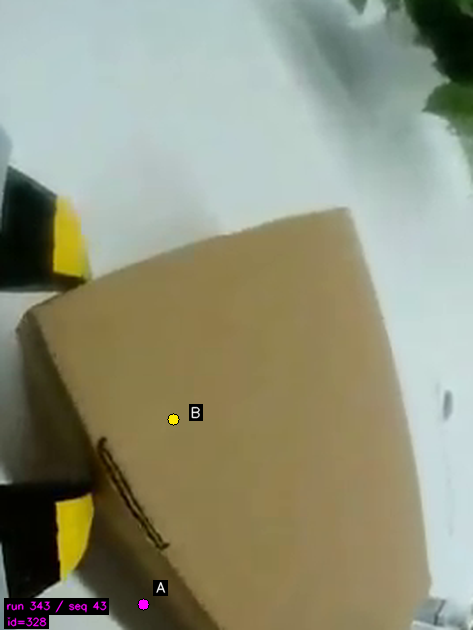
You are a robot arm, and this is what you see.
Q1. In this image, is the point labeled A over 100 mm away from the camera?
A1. Yes

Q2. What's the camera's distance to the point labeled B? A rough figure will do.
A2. Depth: 104 mm.

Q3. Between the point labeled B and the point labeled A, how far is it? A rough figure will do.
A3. Best guess: 155 mm.

